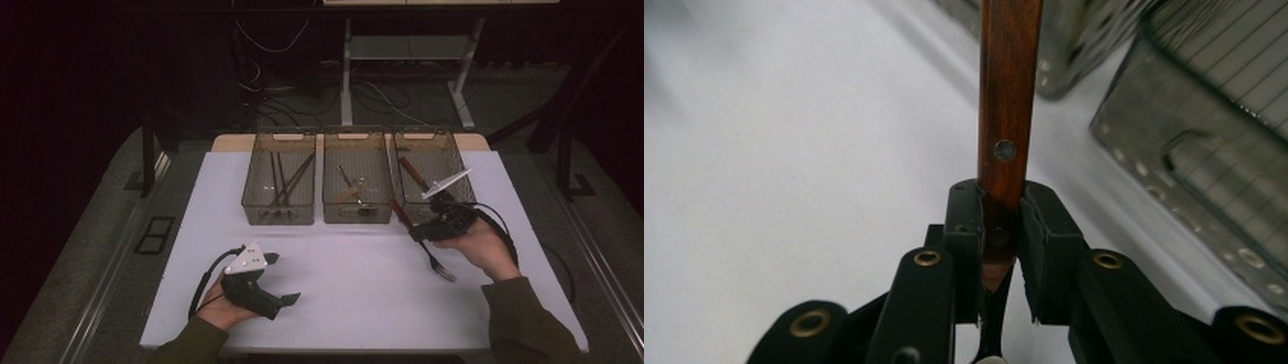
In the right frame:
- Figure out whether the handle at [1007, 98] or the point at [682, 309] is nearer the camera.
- the handle at [1007, 98]
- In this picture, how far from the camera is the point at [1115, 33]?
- roughly 15.3 cm
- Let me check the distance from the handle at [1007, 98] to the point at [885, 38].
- roughly 15.7 cm
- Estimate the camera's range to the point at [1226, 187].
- roughly 11.0 cm
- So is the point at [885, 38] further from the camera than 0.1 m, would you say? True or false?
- true
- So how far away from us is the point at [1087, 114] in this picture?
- roughly 17.1 cm
